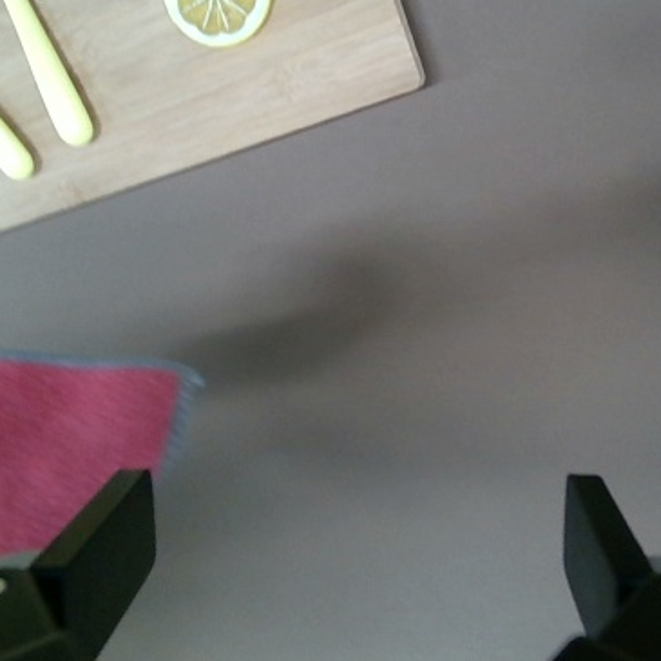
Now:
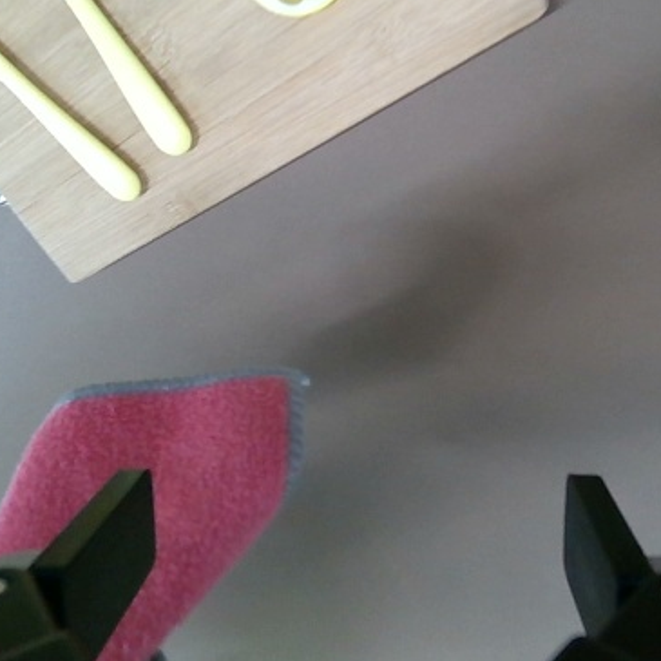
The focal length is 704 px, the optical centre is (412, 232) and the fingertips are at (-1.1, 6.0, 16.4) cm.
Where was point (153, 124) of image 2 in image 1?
[58, 113]
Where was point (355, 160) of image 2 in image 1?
[242, 179]
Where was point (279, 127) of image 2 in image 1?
[178, 138]
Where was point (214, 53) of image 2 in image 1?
[130, 62]
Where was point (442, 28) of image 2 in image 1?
[335, 81]
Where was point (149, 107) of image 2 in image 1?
[58, 97]
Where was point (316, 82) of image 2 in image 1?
[218, 105]
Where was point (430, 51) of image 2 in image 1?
[321, 98]
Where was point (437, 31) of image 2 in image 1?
[330, 83]
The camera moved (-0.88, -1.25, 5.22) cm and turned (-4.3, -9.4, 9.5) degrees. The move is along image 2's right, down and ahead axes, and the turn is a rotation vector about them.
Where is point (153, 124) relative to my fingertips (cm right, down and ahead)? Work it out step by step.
Match in image 1: (58, 113)
Lens distortion: small
Without the rotation = (58, 113) rotated by (4.3, 9.4, -9.5) degrees = (171, 116)
Shift in x = 171 - 153 = 18 px
Pixels from centre = 171 - 412 = -241 px
Depth = (focal length * move right - pixels from centre * move ahead) / shift = (704 * (-0.88) - (-241) * 5.22) / 18 = (-619.52 - (-1258.02)) / 18 = 638.5 / 18 = 35.5 cm
Right of the camera = (x - centre x) * depth / focal length = (153 - 412) * 35.5 / 704 = -13.1 cm
Down from the camera = (y - centre y) * depth / focal length = (124 - 232) * 35.5 / 704 = -5.4 cm
From the fingertips = (right, down, depth) - fingertips = (-13.1, -5.4, 35.5) - (-1.1, 6.0, 16.4) = (-12.0, -11.4, 19.1) cm
Between the fingers? no
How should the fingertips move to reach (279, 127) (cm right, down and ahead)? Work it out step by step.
Match in image 1: (178, 138)
Lens distortion: small
Without the rotation = (178, 138) rotated by (4.3, 9.4, -9.5) degrees = (282, 118)
Shift in y = 118 - 127 = -9 px, too small to triangulate
Depth ~ 35.6 cm
Right of the camera = (x - centre x) * depth / focal length = (279 - 412) * 35.6 / 704 = -6.7 cm
Down from the camera = (y - centre y) * depth / focal length = (127 - 232) * 35.6 / 704 = -5.3 cm
From the fingertips = (right, down, depth) - fingertips = (-6.7, -5.3, 35.6) - (-1.1, 6.0, 16.4) = (-5.6, -11.3, 19.2) cm
Between the fingers? no
